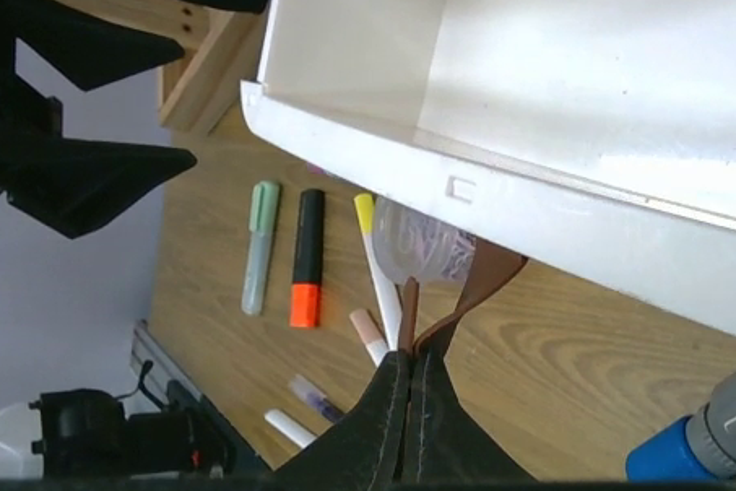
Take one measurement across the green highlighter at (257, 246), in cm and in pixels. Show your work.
Real span ≈ 11.8 cm
Opposite edges: (248, 314), (267, 181)
Span in pixels = √((267 − 248)² + (314 − 181)²) = 134 px
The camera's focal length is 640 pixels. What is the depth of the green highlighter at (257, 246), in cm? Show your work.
Depth = focal length × real span ÷ span in pixels = 640 × 11.8 ÷ 134 = 56.4 cm
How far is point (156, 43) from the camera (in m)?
0.404
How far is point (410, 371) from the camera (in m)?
0.128
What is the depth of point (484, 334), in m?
0.343
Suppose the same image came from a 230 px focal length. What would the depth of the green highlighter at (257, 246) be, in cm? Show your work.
Depth = focal length × real span ÷ span in pixels = 230 × 11.8 ÷ 134 = 20.3 cm
